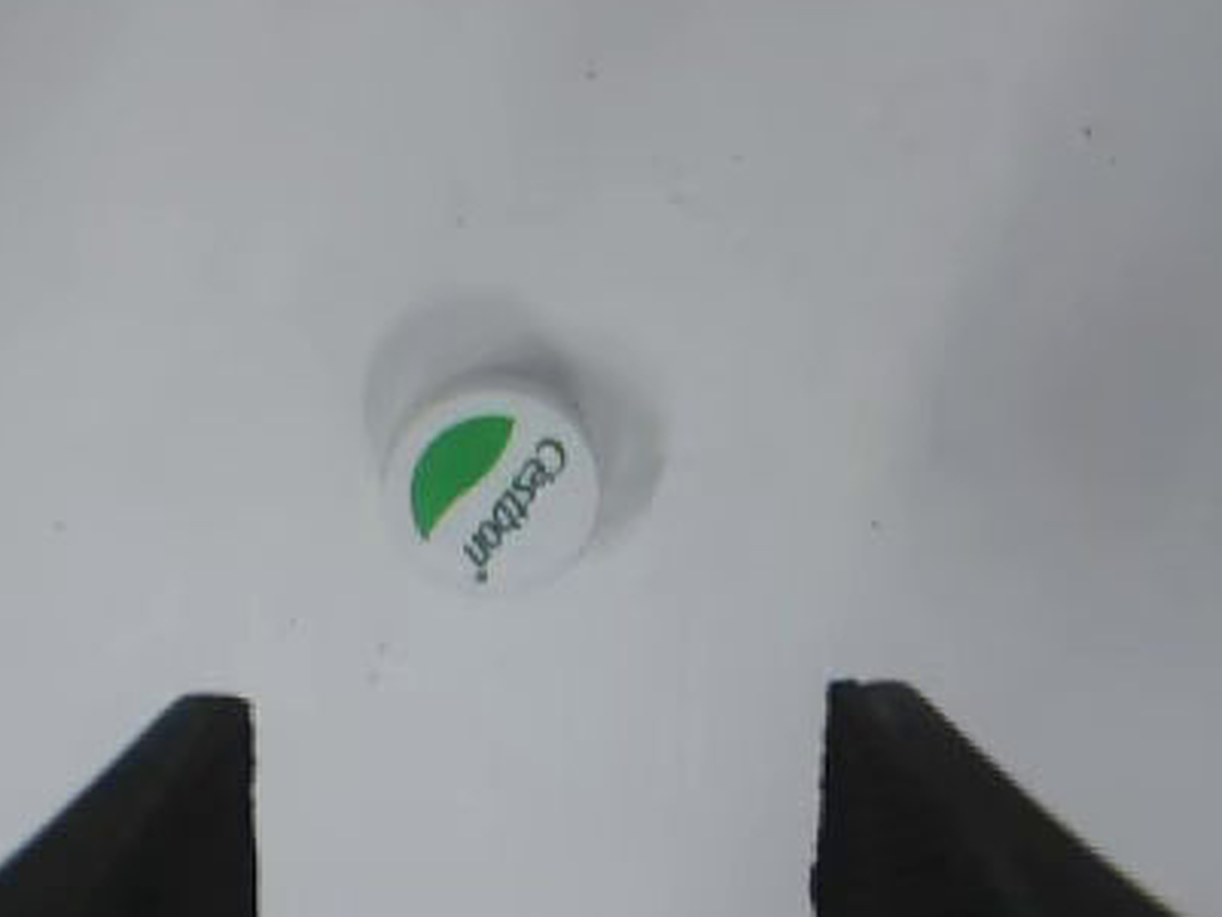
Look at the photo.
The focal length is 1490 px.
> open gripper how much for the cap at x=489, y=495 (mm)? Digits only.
27
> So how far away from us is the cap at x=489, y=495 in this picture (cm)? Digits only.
20.1
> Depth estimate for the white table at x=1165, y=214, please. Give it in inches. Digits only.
8.0
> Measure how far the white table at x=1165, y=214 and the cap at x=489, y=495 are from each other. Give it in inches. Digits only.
3.9
